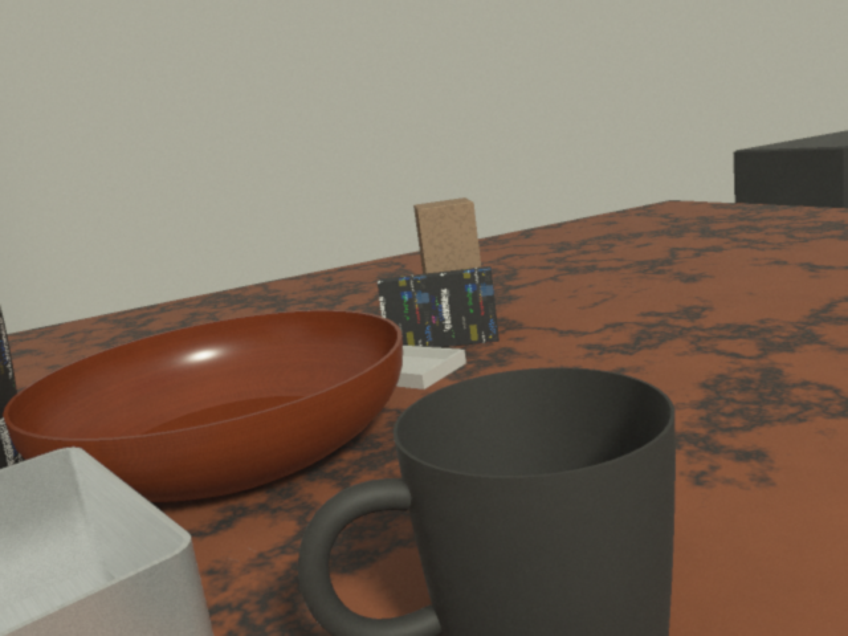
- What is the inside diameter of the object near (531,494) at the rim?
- Approximately 3.5 inches.
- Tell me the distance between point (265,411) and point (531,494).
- Approximately 7.5 inches.
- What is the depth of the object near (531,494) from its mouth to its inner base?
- Approximately 3.3 inches.
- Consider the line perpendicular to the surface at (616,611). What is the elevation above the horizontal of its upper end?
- Approximately 5°.
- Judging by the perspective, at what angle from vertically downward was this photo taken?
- Approximately 76°.
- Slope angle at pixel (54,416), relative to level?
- Approximately 62°.
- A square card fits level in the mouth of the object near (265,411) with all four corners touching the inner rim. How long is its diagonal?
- Approximately 9.1 inches.
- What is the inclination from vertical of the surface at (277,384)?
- Approximately 59°.
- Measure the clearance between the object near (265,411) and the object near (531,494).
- Approximately 4.3 inches.
